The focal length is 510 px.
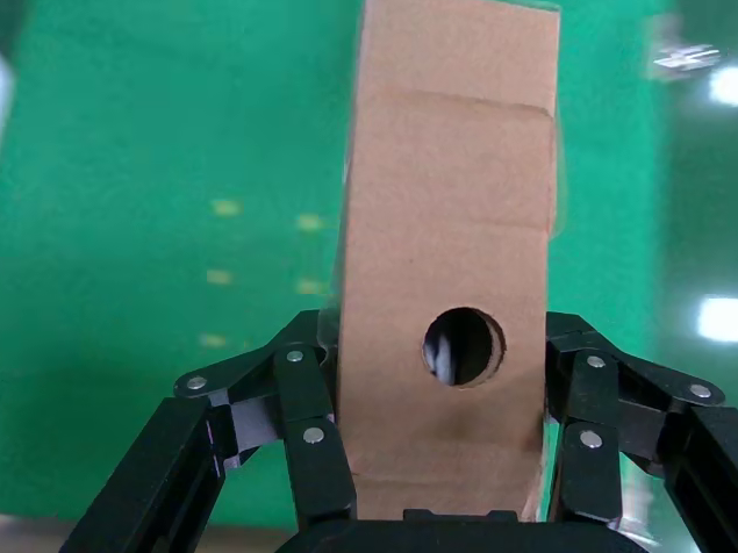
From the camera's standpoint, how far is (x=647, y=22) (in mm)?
524

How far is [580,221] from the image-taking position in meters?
0.483

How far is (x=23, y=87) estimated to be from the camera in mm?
438

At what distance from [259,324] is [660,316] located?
38.6 cm

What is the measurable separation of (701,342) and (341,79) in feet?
1.436

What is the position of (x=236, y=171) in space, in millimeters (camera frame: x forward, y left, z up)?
(446, 113, 90)

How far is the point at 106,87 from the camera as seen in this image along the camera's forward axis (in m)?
0.442

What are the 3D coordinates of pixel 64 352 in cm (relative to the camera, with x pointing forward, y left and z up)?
(41.4, 23.9, -6.0)

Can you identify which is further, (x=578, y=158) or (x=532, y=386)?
(x=578, y=158)

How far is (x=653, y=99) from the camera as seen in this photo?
0.513 meters

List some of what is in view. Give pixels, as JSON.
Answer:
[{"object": "box", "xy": [450, 217]}]

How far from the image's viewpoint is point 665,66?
0.519 meters

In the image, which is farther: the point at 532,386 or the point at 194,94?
the point at 194,94

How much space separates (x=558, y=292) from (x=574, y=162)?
13.3cm

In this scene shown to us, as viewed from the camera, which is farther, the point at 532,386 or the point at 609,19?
the point at 609,19

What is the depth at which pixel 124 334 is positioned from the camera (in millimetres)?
421

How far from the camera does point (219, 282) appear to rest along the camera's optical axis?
1.420 ft

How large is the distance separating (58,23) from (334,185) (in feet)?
0.884
